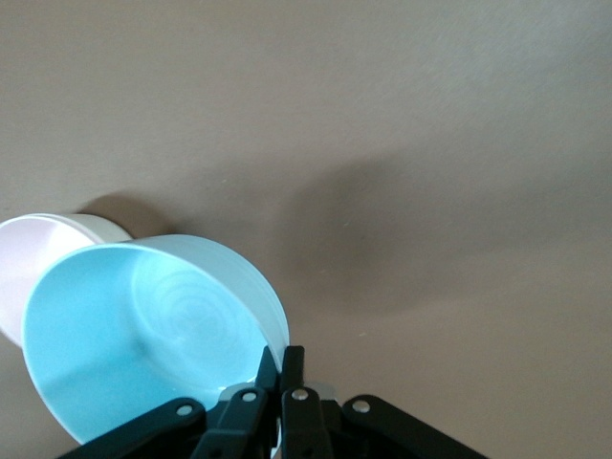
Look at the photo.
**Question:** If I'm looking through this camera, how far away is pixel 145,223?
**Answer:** 0.298 m

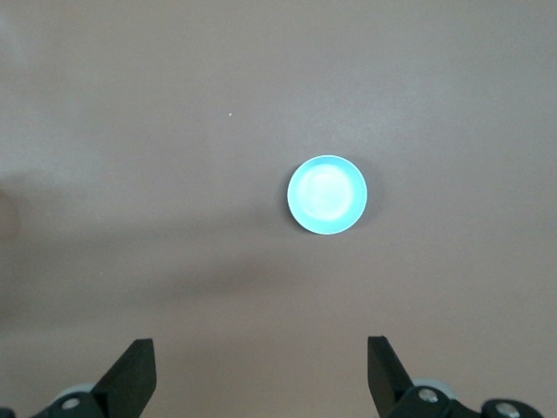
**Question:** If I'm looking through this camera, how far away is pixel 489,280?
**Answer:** 0.587 m

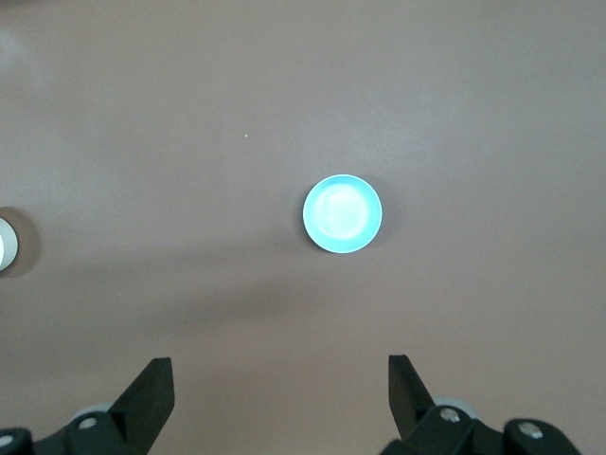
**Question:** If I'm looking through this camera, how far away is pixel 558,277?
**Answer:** 0.599 m

